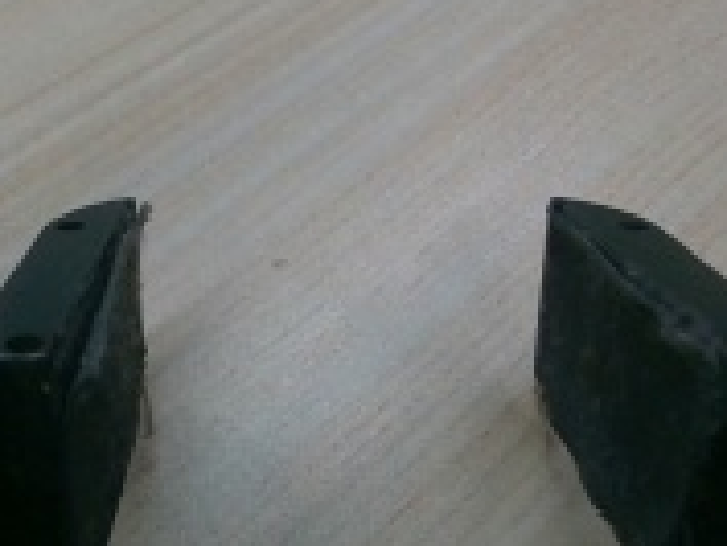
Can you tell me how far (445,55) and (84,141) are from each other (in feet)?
0.20

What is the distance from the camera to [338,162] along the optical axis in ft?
0.43

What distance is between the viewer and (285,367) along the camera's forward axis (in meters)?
0.12

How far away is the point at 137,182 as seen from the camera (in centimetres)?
12.6

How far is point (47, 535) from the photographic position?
0.224ft

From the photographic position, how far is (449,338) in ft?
0.40

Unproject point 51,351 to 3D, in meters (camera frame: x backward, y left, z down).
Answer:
(-0.066, 0.024, 0.006)

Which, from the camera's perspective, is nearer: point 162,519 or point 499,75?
point 162,519

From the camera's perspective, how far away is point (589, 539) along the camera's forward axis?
112 mm

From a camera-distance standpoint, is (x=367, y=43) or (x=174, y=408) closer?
(x=174, y=408)

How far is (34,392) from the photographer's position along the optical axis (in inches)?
2.56

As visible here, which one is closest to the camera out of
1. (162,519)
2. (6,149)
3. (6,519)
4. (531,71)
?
(6,519)

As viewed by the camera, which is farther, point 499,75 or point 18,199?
point 499,75

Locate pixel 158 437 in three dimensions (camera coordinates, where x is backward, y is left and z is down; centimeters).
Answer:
(-10.9, 2.5, 2.0)

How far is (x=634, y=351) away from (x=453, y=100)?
0.07 metres

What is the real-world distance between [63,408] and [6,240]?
60 millimetres

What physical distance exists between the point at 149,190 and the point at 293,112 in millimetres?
26

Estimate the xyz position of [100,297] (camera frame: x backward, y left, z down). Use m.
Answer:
(-0.079, 0.024, 0.002)

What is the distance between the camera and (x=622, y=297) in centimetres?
8.2

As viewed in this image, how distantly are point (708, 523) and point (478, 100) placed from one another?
8.2 centimetres

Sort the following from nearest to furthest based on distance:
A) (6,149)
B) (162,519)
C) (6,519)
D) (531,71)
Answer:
(6,519) → (162,519) → (6,149) → (531,71)

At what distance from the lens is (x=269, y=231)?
0.410 feet
